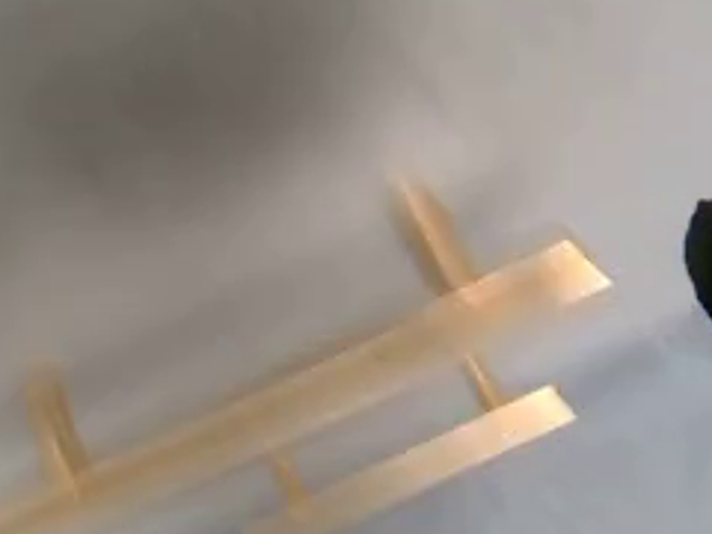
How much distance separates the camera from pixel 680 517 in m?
0.644

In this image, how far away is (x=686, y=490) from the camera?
2.124ft

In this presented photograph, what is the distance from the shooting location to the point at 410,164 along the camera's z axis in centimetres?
21.2

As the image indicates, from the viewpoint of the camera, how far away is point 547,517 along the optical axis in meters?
0.658

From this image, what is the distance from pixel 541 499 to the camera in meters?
0.661

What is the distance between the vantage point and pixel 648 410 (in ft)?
2.172
